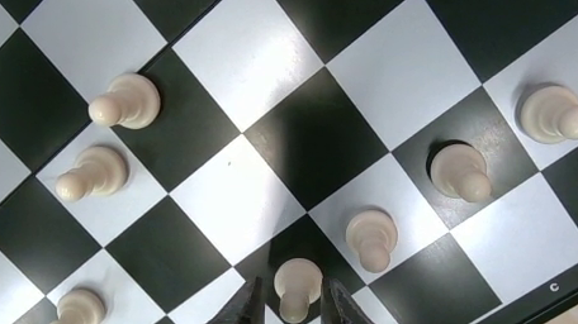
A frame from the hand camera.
in this photo, which way does the board at (x=318, y=49) have to slide to end up at the pale pawn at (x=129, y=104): right or left?
=> Left
Assuming the pale pawn stays put, should the board at (x=318, y=49) be carried down or up in the picture to reach it?
=> Down
Would a 50mm advance of the gripper push its fingertips past the spot where they're even with the pale pawn?
=> Yes
